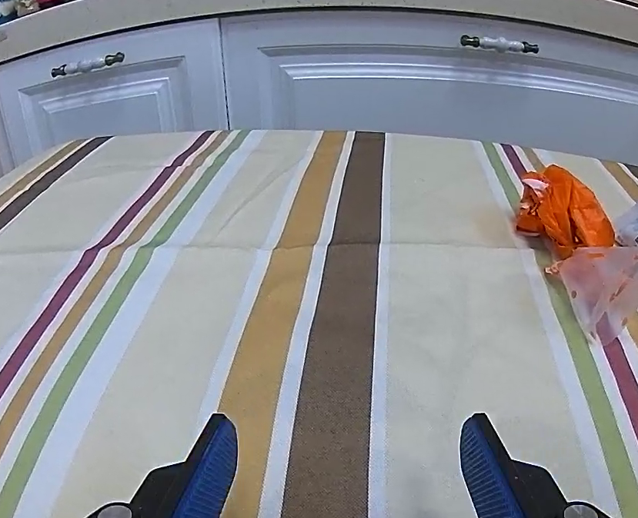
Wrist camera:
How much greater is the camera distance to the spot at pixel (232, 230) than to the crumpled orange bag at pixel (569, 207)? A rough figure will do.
57 mm
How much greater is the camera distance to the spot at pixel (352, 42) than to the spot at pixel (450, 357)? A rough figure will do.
409 mm
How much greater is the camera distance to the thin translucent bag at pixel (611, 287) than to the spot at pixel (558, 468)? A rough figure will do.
45 mm
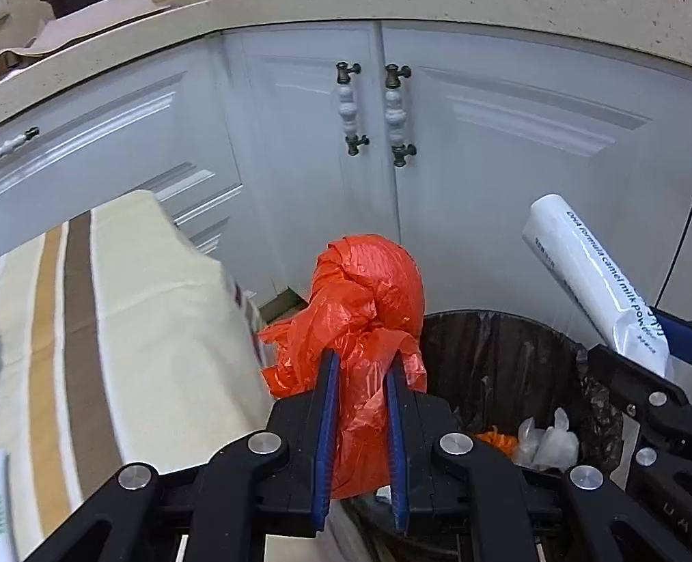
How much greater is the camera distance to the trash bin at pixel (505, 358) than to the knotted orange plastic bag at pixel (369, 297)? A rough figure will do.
301 mm
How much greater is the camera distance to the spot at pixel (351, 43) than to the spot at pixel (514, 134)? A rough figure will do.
85 mm
